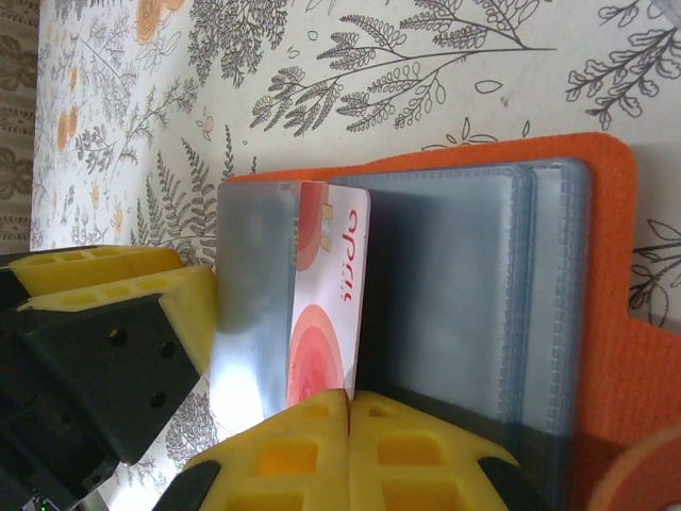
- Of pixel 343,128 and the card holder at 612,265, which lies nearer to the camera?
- The card holder at 612,265.
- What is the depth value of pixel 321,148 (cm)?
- 13.4 cm.
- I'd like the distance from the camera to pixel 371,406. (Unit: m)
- 0.083 m.
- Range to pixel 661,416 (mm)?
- 65 mm.
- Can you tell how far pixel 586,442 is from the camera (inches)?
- 2.7 in.
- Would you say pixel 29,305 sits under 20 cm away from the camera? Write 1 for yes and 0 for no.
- 1
